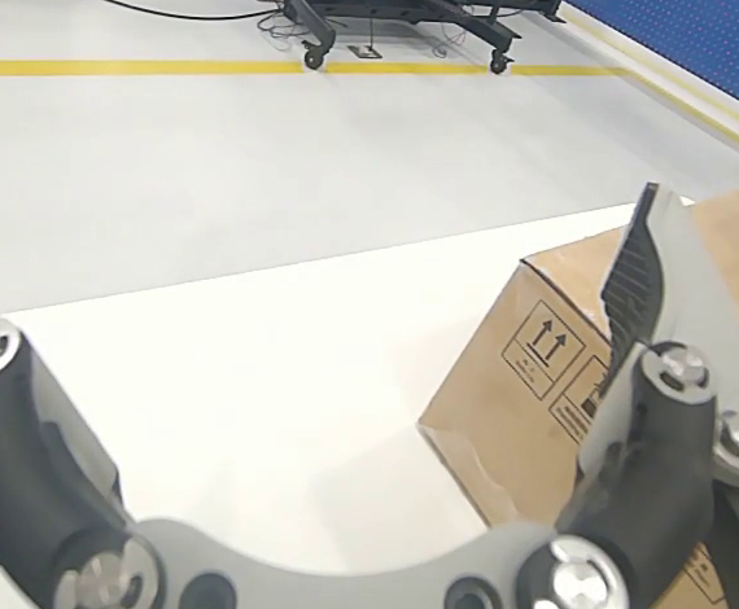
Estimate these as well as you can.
How far from the camera would you say point (227, 65) is? No need to be exact.
2.0 m
depth from camera for point (192, 131)
No need to be exact.
1.7 m
Of point (305, 92) and point (39, 277), is the latter farther from the camera?
No
How far back from the lens is point (40, 123)? No need to be exact.
1.5 m
Tell me the distance from the viewpoint to point (157, 53). No need to be exact.
2.0 m
Under 5 m from the camera, point (498, 0)?
Yes
